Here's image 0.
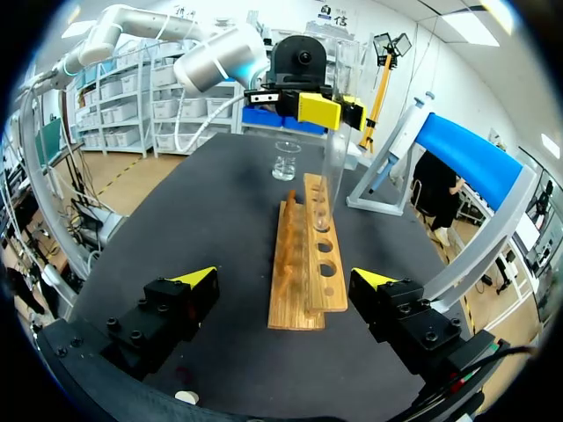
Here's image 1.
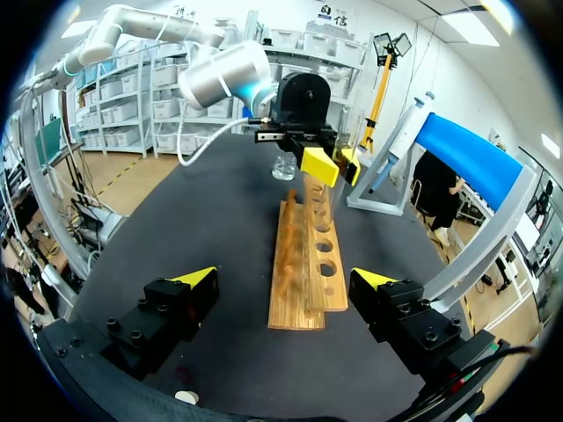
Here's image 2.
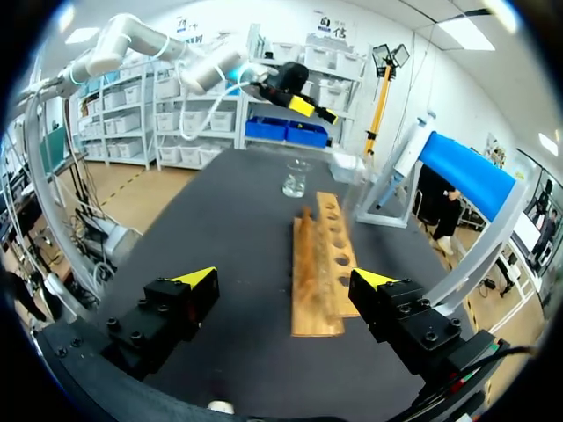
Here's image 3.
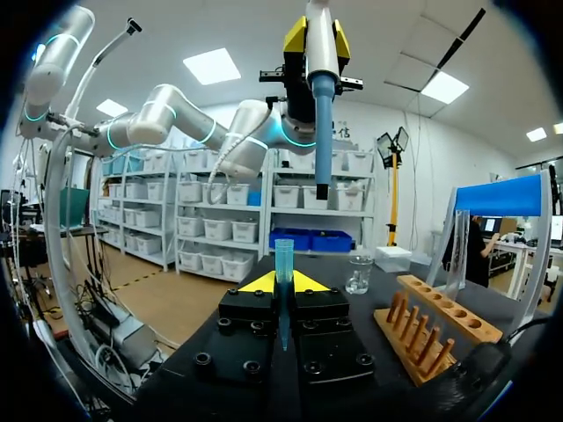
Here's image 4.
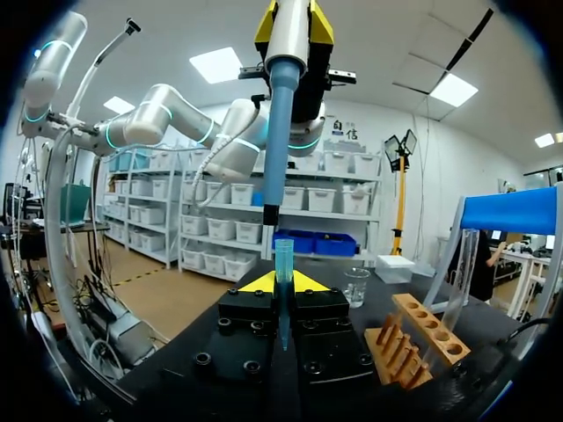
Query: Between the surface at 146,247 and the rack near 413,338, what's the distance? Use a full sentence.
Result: The real-world distance between the surface at 146,247 and the rack near 413,338 is approximately 3.153 metres.
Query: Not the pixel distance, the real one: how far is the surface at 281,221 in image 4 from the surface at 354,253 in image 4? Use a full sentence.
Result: distance from the surface at 281,221 in image 4 to the surface at 354,253 in image 4 is roughly 1.068 metres
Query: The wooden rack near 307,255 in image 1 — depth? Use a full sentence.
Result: The wooden rack near 307,255 in image 1 has a depth from the camera of 0.195 metres.
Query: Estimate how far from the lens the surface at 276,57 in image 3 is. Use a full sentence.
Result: Looking through the camera, the surface at 276,57 in image 3 is about 1.639 metres away.
